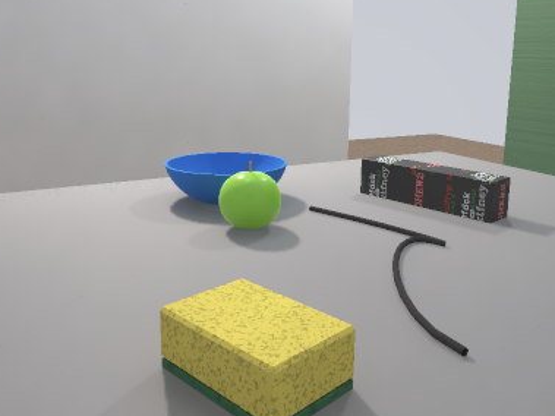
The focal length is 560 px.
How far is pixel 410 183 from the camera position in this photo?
65.8 centimetres

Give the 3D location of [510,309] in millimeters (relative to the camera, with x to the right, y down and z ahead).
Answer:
(164, 72, 391)

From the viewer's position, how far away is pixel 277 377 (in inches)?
10.15

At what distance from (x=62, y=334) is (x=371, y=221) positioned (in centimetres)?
31.9

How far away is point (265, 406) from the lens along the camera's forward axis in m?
0.263

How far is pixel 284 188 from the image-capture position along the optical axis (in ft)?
2.442

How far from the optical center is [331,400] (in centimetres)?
29.1

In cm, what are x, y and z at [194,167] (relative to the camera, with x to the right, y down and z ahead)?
(-10.5, -5.2, 72.6)

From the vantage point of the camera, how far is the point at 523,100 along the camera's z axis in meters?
1.087

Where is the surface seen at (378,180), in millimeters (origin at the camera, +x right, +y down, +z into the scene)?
(126, -34, 694)

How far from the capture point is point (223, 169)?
29.20 inches

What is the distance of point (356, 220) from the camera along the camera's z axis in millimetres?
594

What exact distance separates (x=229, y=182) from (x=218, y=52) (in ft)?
2.089

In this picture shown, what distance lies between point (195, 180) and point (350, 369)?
1.201ft

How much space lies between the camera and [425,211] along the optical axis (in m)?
0.636
